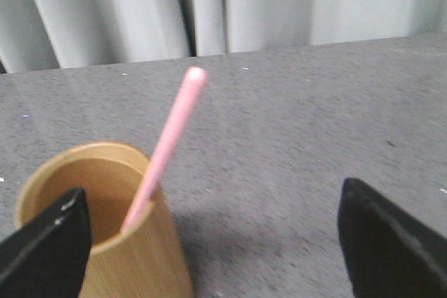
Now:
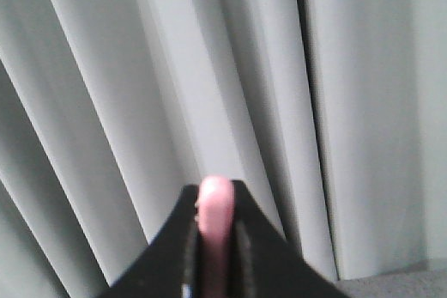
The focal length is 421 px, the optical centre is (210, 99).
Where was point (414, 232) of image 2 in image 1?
[301, 14]
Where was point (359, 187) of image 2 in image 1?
out of view
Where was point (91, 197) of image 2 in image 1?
out of view
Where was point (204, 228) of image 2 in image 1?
moved
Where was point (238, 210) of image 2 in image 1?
on the gripper
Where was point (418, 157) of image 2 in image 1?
out of view
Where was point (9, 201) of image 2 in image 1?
out of view
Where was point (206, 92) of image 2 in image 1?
out of view
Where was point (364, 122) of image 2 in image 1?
out of view
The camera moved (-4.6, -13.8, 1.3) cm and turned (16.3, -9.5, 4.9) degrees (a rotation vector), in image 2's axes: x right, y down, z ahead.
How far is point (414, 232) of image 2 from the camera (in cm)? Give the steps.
In image 1: (301, 14)
Lens distortion: small
With the camera's turn undone = (301, 14) rotated by (-16.3, 9.5, -4.9) degrees = (372, 123)
Shift in y = 123 - 232 = -109 px
Pixels from centre = 123 - 99 = 24 px
Depth = (focal length · move down - pixels from centre · move ahead) / shift = (421 · (-13.8) - 24 · 1.3) / (-109) = (-5809.8 - 31.2) / (-109) = -5841 / (-109) = 53.6 cm
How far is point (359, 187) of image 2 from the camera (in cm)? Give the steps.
In image 1: out of view, so can't triangulate
Estimated depth ≈ 49.5 cm
